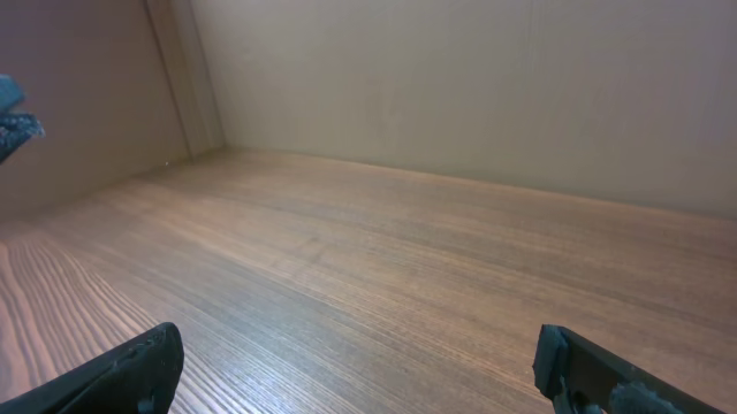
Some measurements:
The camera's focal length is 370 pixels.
1. Find the real distance, not the image one, between pixel (x=525, y=176) and pixel (x=608, y=63).
20.0 cm
2. What's the range from the camera to pixel (x=441, y=361)?
32.4 cm
3. What's the z-distance of pixel (x=394, y=99) from the camera?
71.2 cm
4. Is pixel (x=525, y=176) less than 140 cm out from the lens? Write 1 for yes and 0 for no.
1
5. What's the range from the camera to pixel (x=333, y=317)?
38.7 cm
6. i need the depth for pixel (x=608, y=63)
49.4 cm
7. Compute the depth of pixel (x=587, y=76) in camera coordinates.
51.4 cm
